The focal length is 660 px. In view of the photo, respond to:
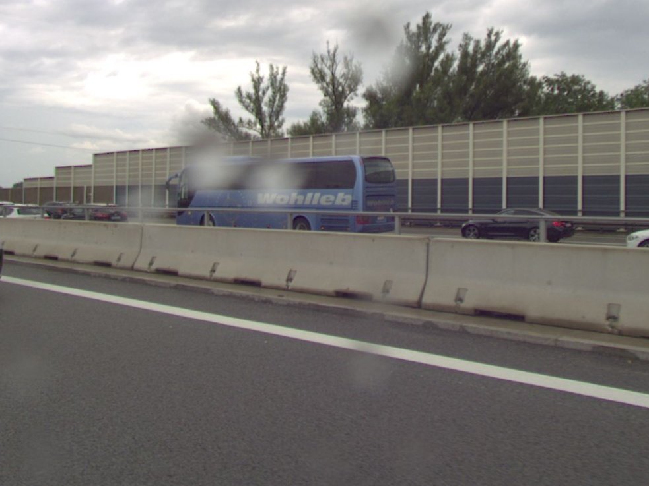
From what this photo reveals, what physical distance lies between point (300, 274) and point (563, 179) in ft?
89.8

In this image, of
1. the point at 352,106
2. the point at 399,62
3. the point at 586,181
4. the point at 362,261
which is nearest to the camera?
the point at 362,261

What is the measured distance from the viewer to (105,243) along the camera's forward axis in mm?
12558

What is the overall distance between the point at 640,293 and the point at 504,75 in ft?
187

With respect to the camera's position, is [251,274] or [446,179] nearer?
[251,274]

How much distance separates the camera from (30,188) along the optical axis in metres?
72.2

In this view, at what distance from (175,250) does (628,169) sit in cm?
2654

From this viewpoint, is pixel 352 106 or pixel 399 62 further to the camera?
pixel 399 62

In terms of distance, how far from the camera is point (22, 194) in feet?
241

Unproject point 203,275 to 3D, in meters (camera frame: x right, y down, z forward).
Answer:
(-1.91, 0.49, 10.46)

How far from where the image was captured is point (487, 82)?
61825 mm

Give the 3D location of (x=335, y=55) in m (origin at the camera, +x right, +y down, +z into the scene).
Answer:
(1.05, -17.26, 60.98)

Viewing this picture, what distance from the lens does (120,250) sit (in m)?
12.2

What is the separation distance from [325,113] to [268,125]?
40.4ft

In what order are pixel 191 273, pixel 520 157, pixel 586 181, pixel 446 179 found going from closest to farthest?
pixel 191 273
pixel 586 181
pixel 520 157
pixel 446 179

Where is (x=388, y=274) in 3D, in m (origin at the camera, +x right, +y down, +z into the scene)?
(0.80, 0.37, 8.27)

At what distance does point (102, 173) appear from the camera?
2418 inches

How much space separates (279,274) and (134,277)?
11.3 feet

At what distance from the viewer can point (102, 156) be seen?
201 feet

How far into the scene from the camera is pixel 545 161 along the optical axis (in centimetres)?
3379

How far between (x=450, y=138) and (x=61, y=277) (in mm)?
28866

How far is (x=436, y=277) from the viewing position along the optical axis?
788cm

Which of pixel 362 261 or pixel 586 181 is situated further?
pixel 586 181
